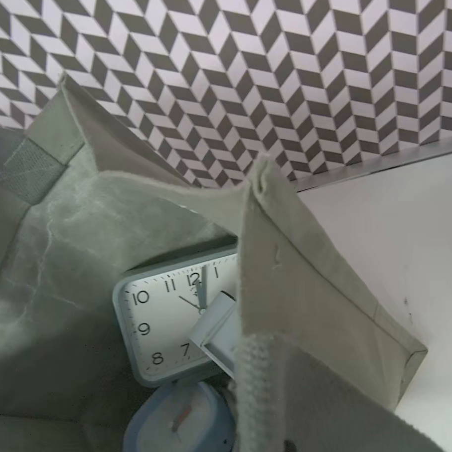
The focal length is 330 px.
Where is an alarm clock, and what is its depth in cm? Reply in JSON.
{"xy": [164, 294], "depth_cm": 25.1}
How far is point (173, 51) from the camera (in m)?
0.372
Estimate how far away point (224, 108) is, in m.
0.429
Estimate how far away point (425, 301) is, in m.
0.369
